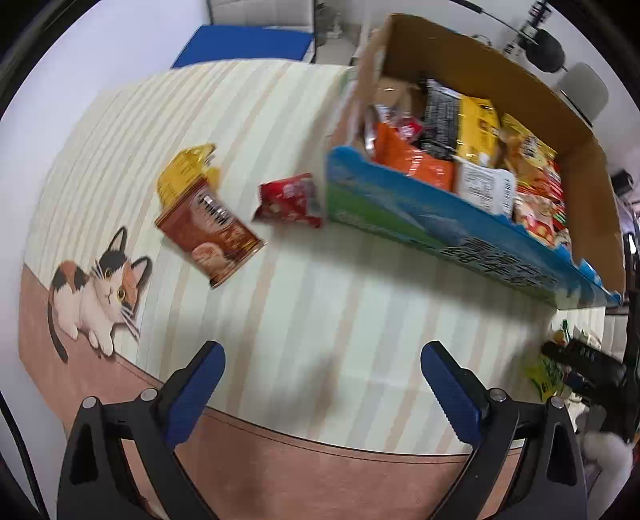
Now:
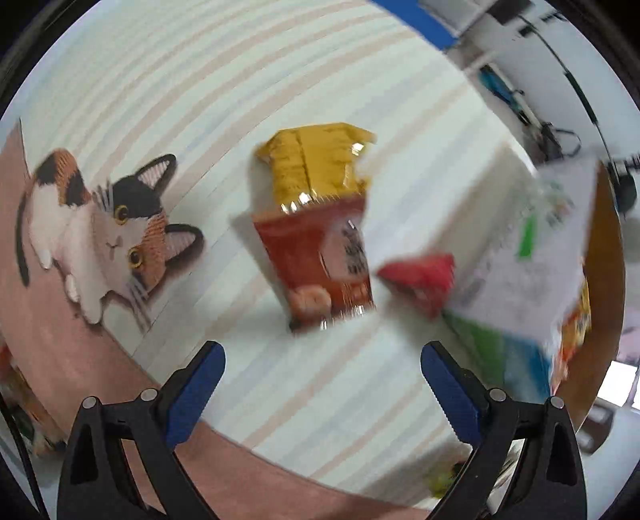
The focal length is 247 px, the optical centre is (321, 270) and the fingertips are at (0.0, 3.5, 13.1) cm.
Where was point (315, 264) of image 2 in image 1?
[198, 231]
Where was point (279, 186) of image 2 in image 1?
[163, 202]
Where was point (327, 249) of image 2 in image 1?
[196, 217]
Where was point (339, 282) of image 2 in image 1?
[218, 234]
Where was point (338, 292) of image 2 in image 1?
[222, 241]
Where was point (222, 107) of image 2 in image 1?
[139, 185]
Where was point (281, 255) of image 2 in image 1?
[175, 236]
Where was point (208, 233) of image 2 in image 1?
[152, 255]
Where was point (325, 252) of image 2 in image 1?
[196, 220]
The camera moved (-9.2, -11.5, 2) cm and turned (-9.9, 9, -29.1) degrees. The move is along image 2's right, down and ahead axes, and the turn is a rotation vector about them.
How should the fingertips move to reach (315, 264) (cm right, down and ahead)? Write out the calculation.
Match in image 1: (198, 231)
Lens distortion: too large to triangulate
Estimated depth ≈ 14.7 cm
Right of the camera = (x - centre x) * depth / focal length = (315 - 321) * 14.7 / 247 = -0.4 cm
Down from the camera = (y - centre y) * depth / focal length = (264 - 270) * 14.7 / 247 = -0.4 cm
From the fingertips = (right, down, depth) - fingertips = (-0.4, -0.4, 14.7) - (0.0, 3.5, 13.1) = (-0.4, -3.9, 1.6) cm
Between the fingers? no
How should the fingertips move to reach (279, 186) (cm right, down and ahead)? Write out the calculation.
Match in image 1: (163, 202)
Lens distortion: too large to triangulate
Estimated depth ≈ 13.6 cm
Right of the camera ≈ -2.4 cm
Down from the camera ≈ -4.9 cm
From the fingertips = (right, down, depth) - fingertips = (-2.4, -4.9, 13.6) - (0.0, 3.5, 13.1) = (-2.4, -8.4, 0.5) cm
Between the fingers? no
